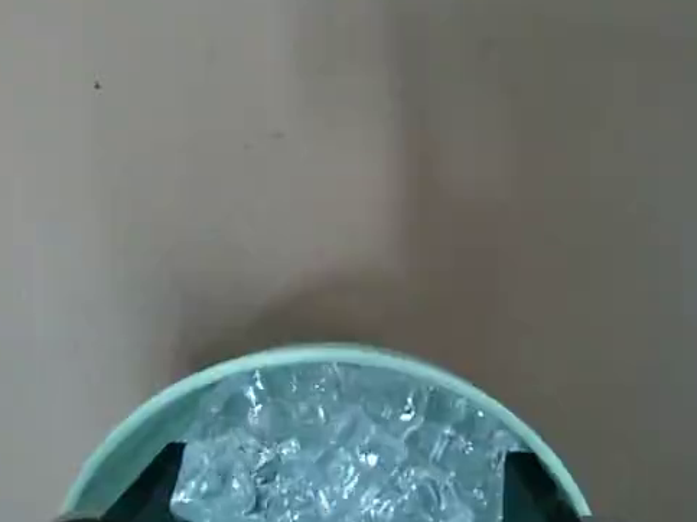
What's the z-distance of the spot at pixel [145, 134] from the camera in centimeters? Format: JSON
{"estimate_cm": 17.5}
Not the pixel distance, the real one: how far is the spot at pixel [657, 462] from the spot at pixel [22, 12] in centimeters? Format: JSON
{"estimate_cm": 24.2}
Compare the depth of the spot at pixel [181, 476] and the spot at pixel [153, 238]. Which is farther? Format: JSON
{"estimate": "spot at pixel [153, 238]"}
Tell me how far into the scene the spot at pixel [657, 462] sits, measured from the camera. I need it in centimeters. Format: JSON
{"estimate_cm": 17.4}
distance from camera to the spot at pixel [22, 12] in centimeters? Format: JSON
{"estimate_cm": 17.4}
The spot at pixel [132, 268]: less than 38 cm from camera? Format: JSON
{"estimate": true}
